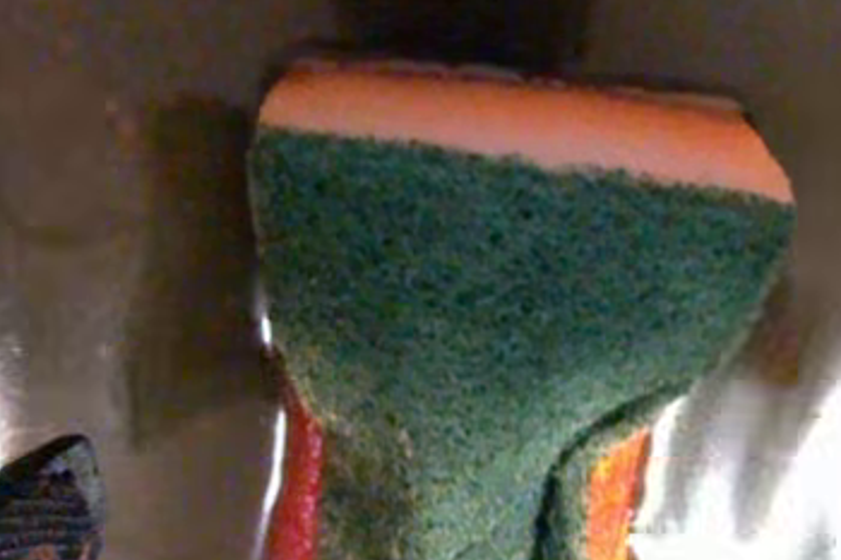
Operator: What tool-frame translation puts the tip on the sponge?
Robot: Go 0.4 centimetres to the right, 3.5 centimetres up and 0.3 centimetres back.
